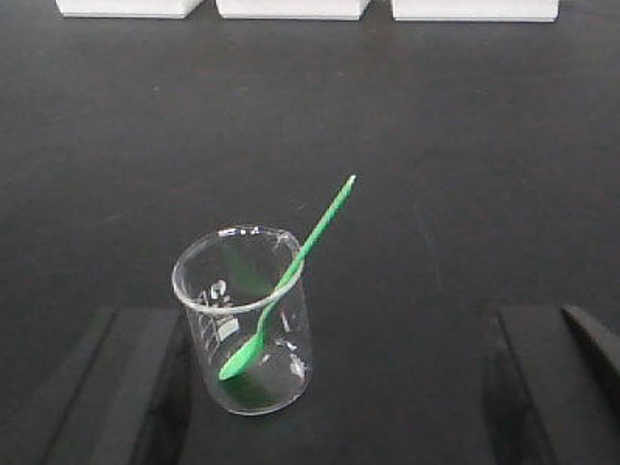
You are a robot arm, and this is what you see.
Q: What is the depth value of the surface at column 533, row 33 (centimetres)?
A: Around 56.4 cm.
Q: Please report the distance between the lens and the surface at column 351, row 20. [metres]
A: Around 0.629 m.
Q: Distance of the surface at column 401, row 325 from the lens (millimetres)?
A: Around 343 mm.
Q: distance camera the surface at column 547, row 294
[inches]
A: Around 13.6 in.
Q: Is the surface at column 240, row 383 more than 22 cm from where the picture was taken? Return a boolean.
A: True
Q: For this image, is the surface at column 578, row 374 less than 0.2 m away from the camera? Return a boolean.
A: True
